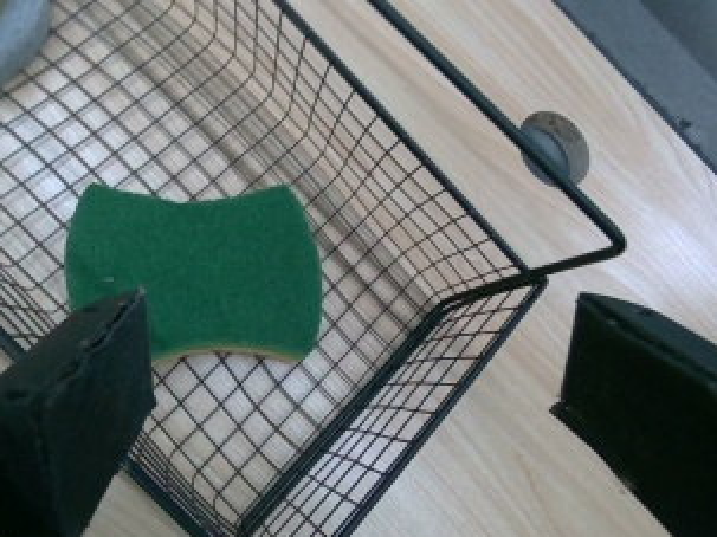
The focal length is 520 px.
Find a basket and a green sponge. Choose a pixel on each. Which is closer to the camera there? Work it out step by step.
Basket: pixel (185, 100), depth ≈ 25.0 cm
Green sponge: pixel (218, 256), depth ≈ 20.4 cm
Depths: 20.4 < 25.0
Closer to the camera: green sponge
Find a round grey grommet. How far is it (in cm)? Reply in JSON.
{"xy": [554, 136], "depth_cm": 30.8}
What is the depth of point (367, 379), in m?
0.243
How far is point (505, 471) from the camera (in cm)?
25.1
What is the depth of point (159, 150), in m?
0.241
